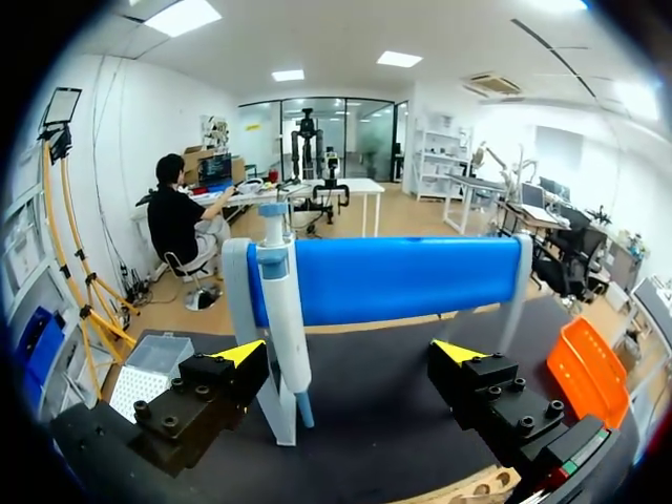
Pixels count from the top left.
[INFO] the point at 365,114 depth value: 468 cm.
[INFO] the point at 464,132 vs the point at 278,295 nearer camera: The point at 278,295.
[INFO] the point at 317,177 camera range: 291 cm.
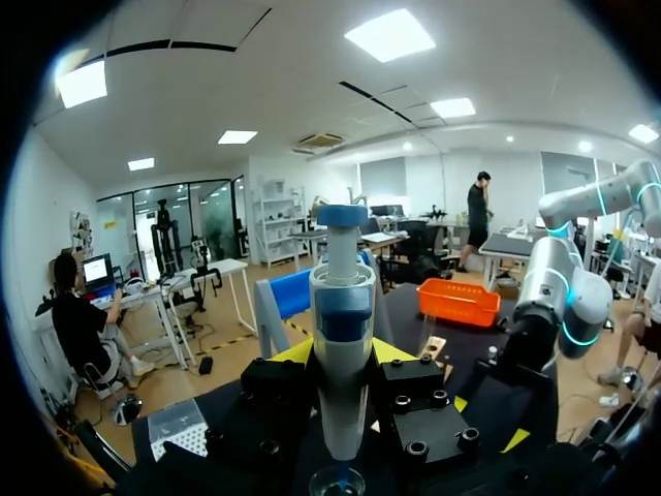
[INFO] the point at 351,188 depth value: 345 cm.
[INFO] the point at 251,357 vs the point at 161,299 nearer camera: The point at 161,299.
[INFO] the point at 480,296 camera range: 68 cm.
